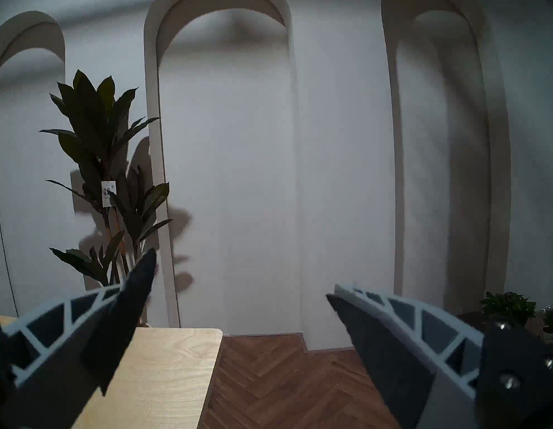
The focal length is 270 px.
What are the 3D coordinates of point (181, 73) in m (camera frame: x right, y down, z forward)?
(-0.553, -0.842, 1.503)

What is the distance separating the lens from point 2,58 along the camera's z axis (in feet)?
4.41

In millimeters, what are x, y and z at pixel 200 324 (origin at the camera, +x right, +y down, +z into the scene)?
(-481, 720, 1708)

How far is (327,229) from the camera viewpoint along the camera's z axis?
1.49 metres

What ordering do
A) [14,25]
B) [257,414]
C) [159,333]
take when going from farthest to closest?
[14,25] > [257,414] > [159,333]

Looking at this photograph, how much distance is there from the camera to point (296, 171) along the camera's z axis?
1624 mm

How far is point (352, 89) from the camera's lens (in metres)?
1.41

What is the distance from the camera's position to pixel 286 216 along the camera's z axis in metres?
1.65

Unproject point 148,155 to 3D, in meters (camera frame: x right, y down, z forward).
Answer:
(-0.670, -0.312, 1.356)

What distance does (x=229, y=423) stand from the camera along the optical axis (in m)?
1.05

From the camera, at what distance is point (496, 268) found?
169.8cm

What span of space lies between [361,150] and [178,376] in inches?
53.91

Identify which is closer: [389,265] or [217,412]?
[217,412]

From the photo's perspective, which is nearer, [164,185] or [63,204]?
[164,185]

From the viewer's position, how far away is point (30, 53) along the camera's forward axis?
136.8cm

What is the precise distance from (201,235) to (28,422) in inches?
64.56

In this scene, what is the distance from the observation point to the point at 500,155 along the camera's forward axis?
160.7cm

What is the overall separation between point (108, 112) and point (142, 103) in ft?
0.83

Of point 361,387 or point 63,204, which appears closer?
point 361,387

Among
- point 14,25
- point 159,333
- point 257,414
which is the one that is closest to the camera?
point 159,333

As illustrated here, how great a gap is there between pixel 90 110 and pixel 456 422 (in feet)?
4.56

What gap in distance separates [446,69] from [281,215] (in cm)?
140.7

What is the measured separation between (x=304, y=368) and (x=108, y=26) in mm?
2150
